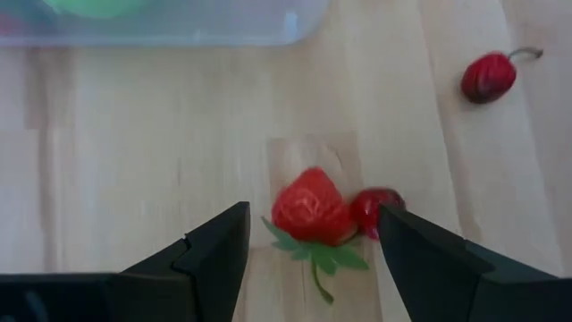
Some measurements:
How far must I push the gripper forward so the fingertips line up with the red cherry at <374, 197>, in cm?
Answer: 1.3 centimetres
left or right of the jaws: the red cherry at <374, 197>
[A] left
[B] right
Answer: B
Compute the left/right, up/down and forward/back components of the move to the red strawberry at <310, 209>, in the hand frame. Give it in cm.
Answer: Left by 0.2 centimetres, up by 0.3 centimetres, back by 0.2 centimetres
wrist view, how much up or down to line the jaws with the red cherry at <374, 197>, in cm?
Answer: Up by 0.1 centimetres
